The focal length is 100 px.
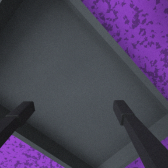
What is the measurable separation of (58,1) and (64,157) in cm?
21.8

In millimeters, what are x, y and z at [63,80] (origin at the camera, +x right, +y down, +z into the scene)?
(-28, -5, 146)

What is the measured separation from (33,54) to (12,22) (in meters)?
0.04

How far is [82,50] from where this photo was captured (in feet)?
0.44

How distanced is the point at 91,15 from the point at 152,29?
0.09 m

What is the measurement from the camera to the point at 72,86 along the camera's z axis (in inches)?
5.86

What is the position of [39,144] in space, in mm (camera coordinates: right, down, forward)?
(-65, 89, 153)

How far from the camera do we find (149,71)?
146 millimetres

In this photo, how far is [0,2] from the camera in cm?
10.1

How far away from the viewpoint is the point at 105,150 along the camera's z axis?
0.601ft

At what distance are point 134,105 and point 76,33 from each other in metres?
0.13

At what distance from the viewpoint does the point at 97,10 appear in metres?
0.12

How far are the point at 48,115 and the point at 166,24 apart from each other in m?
0.21

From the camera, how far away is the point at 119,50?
113mm

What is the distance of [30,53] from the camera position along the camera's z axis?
13.6cm

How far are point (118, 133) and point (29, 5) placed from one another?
218 millimetres

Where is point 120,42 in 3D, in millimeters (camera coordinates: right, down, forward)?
(49, -55, 135)

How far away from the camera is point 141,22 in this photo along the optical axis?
12.8 cm
